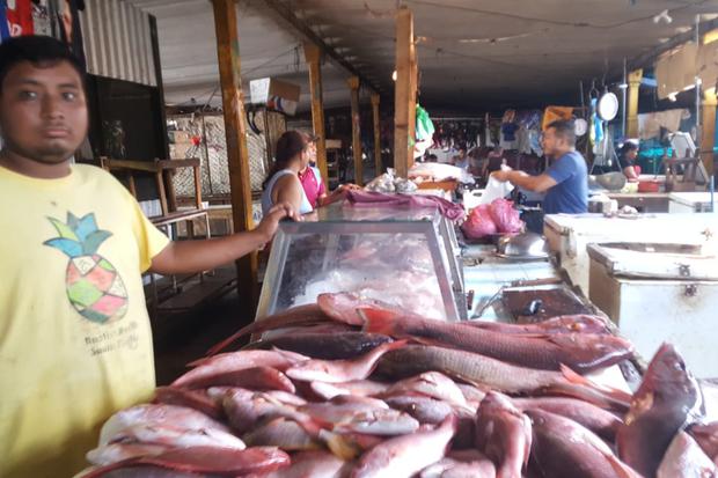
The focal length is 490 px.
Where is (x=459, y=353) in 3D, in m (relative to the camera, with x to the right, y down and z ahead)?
(0.31, 0.35, 1.53)

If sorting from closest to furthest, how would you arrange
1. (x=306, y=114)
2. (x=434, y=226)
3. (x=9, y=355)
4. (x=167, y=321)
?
(x=9, y=355)
(x=434, y=226)
(x=167, y=321)
(x=306, y=114)

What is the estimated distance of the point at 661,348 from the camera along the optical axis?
1383mm

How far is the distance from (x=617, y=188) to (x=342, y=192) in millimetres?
6282

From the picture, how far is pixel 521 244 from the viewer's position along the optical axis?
4.36 m

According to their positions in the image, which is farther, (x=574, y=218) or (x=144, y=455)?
(x=574, y=218)

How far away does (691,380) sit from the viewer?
1282 millimetres

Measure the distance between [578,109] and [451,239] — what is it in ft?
38.5

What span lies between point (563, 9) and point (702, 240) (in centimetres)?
543

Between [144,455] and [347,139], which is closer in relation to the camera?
[144,455]

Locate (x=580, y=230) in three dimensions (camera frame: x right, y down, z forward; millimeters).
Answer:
(1762, -64, 3926)

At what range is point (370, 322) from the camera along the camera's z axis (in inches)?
68.2

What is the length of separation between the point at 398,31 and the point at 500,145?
1495 centimetres

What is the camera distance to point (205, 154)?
13625mm

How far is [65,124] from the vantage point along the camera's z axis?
1569 millimetres

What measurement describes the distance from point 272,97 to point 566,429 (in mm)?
8898

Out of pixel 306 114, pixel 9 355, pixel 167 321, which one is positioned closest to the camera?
pixel 9 355

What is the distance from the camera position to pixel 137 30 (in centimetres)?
668

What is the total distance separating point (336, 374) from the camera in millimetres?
1451

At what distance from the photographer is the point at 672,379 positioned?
4.19ft

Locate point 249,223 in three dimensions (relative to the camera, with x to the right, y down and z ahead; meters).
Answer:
(-1.38, -0.19, 6.25)

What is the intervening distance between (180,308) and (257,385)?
5.49m

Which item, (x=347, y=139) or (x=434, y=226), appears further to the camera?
(x=347, y=139)
